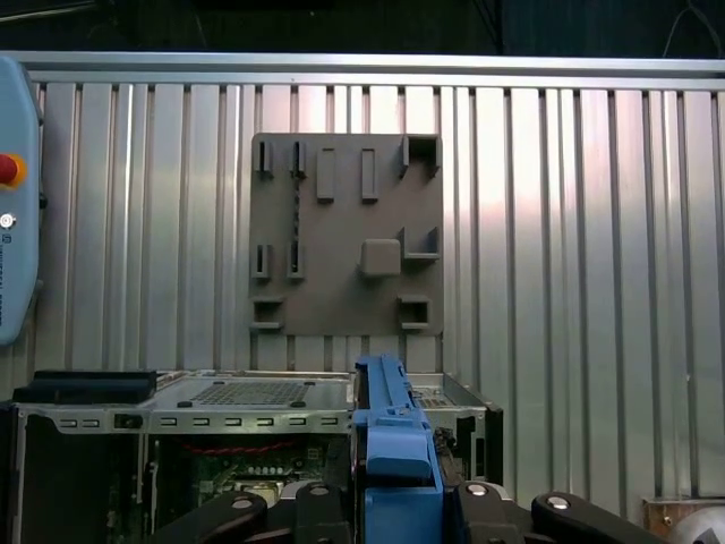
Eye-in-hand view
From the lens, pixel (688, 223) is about 0.50 metres away.
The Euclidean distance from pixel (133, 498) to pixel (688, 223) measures 0.66 metres.
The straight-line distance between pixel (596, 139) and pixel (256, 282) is 0.41 metres.
